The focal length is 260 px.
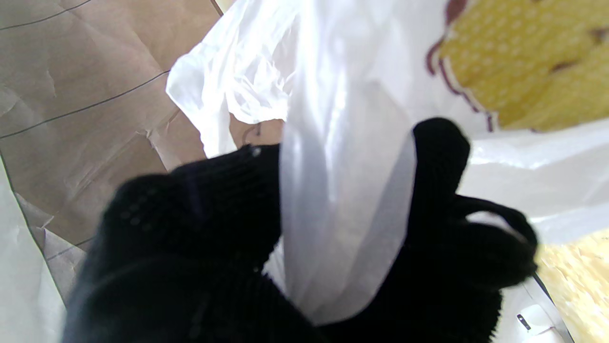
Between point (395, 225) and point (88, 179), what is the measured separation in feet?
1.810

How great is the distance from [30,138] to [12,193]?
0.101 meters

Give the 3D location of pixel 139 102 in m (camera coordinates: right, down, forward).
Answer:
(-0.314, -0.141, 0.499)

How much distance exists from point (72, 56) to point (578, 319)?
107.7 centimetres

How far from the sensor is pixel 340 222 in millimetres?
73

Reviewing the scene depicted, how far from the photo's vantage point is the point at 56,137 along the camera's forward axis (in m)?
0.463

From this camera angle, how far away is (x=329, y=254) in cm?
7.2

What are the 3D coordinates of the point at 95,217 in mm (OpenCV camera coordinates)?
(-350, 71, 437)

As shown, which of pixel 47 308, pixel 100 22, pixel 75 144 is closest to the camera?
pixel 47 308

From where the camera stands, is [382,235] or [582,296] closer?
[382,235]

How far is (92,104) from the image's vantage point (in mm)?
490

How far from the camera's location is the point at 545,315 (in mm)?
539

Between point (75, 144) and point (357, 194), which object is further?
point (75, 144)

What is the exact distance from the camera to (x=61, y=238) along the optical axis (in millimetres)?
422

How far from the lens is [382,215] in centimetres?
7.5

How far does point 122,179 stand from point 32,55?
32.3 cm

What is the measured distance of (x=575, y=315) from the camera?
0.459m

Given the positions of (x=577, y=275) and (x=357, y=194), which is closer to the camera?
(x=357, y=194)

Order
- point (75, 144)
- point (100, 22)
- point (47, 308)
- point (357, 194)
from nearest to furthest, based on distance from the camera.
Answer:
1. point (357, 194)
2. point (47, 308)
3. point (75, 144)
4. point (100, 22)

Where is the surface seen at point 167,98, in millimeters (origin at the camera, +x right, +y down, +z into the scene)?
(-261, -150, 504)

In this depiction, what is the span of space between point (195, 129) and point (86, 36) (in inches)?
12.13

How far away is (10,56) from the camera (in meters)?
0.492

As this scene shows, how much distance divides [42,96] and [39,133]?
0.076 metres
